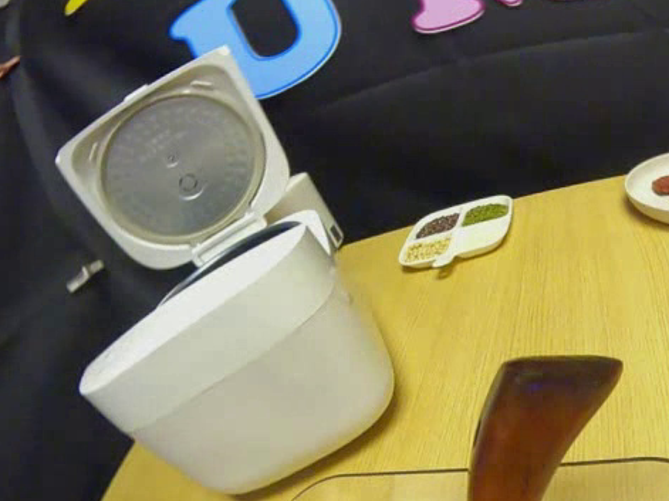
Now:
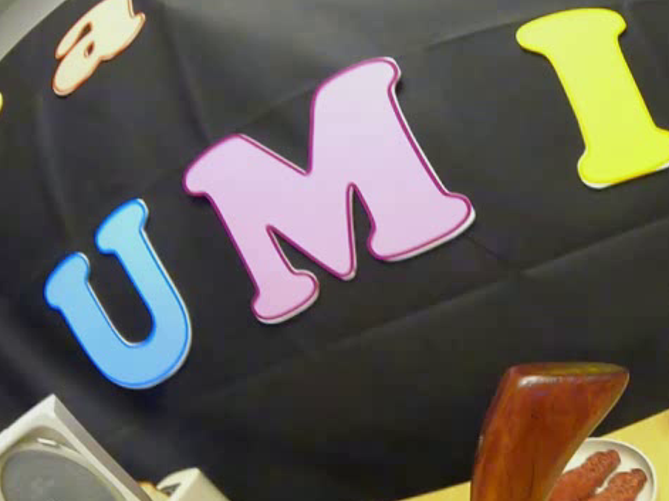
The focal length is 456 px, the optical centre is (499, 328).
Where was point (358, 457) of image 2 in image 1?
[477, 174]
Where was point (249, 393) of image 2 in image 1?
[383, 103]
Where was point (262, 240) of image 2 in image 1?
out of view
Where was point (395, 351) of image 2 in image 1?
[543, 73]
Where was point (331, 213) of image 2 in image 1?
out of view
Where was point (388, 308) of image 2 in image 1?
[543, 34]
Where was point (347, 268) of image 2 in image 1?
out of view
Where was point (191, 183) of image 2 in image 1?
out of view
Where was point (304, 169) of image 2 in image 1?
out of view
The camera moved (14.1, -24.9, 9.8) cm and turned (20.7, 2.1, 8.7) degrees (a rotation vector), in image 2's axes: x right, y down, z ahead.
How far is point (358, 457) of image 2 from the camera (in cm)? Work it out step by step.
In image 1: (477, 174)
Lens distortion: too large to triangulate
Depth by eye ≈ 69.5 cm
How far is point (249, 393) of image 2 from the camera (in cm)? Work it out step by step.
In image 1: (383, 103)
Lens distortion: too large to triangulate
Depth by eye ≈ 64.3 cm
